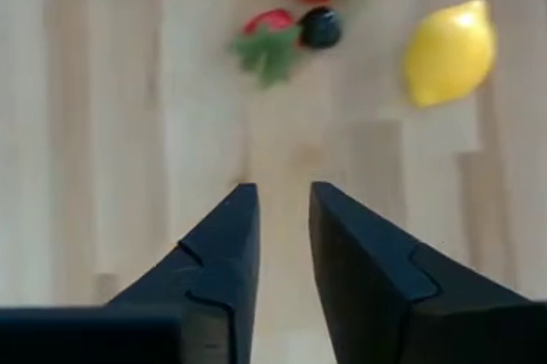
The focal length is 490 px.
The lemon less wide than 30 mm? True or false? False.
